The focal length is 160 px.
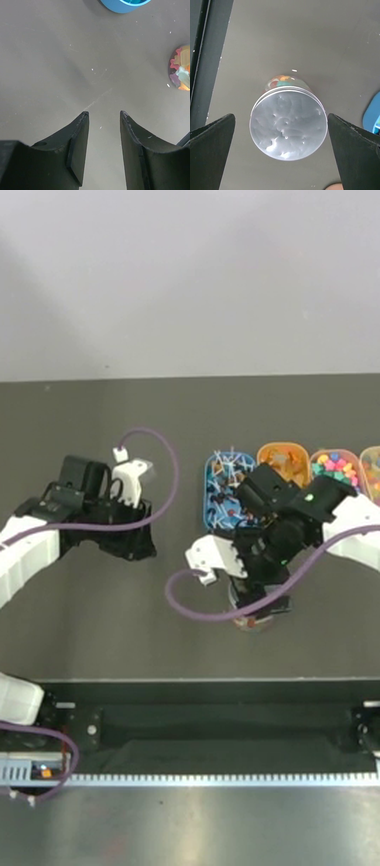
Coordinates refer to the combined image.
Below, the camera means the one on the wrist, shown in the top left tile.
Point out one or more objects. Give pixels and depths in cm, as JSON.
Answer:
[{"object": "blue tray", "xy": [122, 6], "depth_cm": 18.8}]

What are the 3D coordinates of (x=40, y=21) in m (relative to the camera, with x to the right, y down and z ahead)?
(-0.069, -0.093, 0.197)

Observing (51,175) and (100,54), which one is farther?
(100,54)

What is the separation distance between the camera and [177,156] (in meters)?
0.036

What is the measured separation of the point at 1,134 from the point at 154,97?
0.240 m

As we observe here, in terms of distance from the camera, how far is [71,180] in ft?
0.251

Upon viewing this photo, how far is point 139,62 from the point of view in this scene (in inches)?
9.69

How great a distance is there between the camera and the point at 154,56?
0.252m

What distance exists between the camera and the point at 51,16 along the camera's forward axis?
0.200m

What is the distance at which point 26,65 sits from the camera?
203 mm

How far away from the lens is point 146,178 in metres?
0.060

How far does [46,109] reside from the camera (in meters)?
0.220

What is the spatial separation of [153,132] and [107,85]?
131 mm

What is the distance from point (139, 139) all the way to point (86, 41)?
17.3cm

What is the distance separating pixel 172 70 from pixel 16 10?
245mm

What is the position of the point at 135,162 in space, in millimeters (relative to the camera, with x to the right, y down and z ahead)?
(18, 30, 69)

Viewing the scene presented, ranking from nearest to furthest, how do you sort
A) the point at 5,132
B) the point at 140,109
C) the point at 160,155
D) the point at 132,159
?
the point at 160,155 < the point at 132,159 < the point at 5,132 < the point at 140,109

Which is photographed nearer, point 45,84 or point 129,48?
point 45,84
